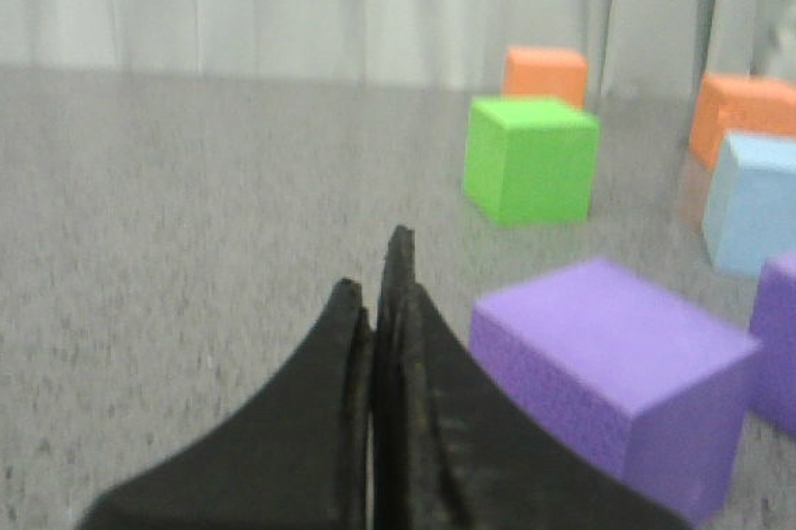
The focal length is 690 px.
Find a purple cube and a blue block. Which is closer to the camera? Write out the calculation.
Purple cube: at (639, 380), depth ≈ 17.9 cm
Blue block: at (770, 205), depth ≈ 35.6 cm
Comparison: 17.9 < 35.6
Closer: purple cube
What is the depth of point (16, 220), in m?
0.391
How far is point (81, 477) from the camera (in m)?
0.218
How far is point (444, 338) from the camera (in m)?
0.098
